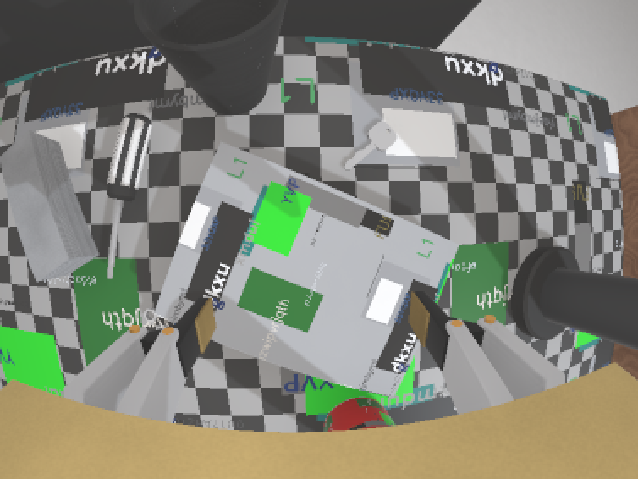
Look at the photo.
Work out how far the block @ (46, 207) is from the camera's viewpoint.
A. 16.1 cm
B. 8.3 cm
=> A
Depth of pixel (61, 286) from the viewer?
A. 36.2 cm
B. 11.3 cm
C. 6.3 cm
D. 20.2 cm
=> D
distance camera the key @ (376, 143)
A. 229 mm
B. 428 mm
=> A
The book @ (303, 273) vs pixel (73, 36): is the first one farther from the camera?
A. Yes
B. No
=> B
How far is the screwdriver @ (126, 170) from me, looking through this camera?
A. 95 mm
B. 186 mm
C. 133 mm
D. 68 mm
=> B
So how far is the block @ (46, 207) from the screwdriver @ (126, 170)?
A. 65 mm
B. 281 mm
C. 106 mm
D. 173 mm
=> A
